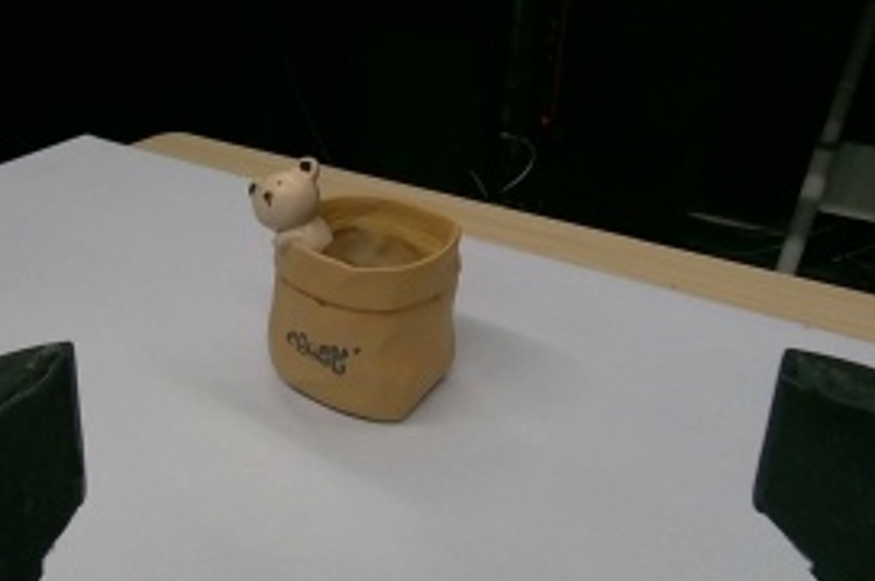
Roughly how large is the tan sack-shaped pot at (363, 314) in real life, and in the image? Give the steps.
Real size ≈ 9.9 cm
Edge pixels: (355, 413), (372, 197)
Size in the image = √((372 - 355)² + (413 - 197)²) = 217 px
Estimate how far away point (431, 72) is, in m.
1.529
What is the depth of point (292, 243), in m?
0.284
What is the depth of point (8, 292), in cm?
42.1
